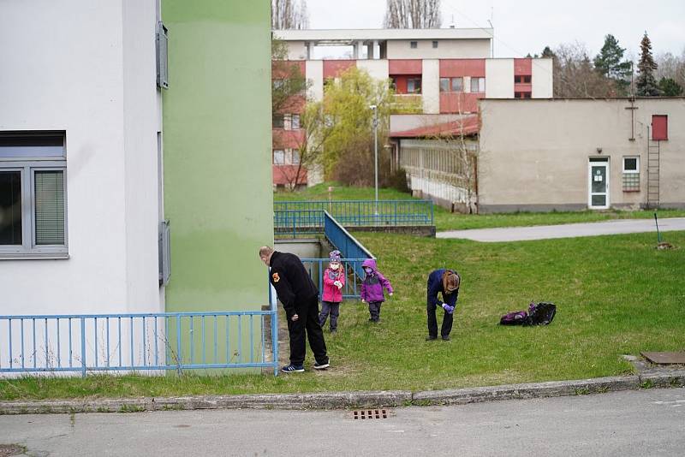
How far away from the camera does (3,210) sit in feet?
39.8

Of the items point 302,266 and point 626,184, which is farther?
point 626,184

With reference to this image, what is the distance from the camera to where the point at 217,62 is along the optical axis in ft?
53.3

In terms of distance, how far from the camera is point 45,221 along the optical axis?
40.4 ft

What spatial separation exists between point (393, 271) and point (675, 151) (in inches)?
861

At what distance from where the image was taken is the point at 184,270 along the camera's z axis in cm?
1625

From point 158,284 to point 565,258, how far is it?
13967 mm

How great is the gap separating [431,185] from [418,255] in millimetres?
23823

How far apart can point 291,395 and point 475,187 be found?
110ft

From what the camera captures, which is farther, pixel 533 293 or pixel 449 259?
pixel 449 259

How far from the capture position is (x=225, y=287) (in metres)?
16.3

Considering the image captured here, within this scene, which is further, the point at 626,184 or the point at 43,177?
the point at 626,184

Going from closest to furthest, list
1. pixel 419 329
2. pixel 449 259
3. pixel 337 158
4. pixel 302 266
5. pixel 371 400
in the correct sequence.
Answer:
pixel 371 400 → pixel 302 266 → pixel 419 329 → pixel 449 259 → pixel 337 158

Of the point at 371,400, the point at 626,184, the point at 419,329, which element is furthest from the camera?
the point at 626,184

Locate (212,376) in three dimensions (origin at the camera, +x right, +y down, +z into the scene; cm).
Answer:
(-145, 166, 1191)

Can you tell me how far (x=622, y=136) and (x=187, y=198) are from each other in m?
30.5

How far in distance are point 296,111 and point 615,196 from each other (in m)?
34.7

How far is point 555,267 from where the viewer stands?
984 inches

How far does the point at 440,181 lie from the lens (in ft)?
164

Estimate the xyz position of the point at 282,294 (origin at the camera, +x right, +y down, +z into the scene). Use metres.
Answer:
(-0.71, 0.78, 12.49)

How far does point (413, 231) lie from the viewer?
110 ft

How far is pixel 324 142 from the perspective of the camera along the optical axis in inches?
2854

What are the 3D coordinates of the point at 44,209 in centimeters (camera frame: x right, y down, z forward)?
(-343, -22, 1226)
